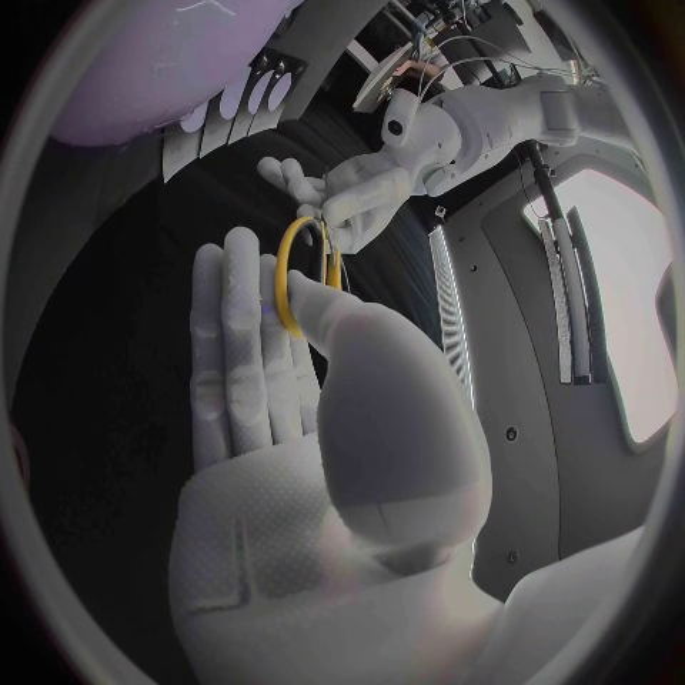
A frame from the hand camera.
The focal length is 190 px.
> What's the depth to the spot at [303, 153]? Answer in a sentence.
The spot at [303, 153] sits 1.1 m from the camera.
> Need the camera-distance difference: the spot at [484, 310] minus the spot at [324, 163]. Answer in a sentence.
Along the optical axis, the spot at [484, 310] is offset behind the spot at [324, 163] by 0.2 m.
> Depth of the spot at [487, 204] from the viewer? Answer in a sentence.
From the look of it, the spot at [487, 204] is 1.8 m from the camera.
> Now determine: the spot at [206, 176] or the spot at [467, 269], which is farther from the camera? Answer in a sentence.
Depth comparison of the spot at [206, 176] and the spot at [467, 269]: the farther is the spot at [467, 269].
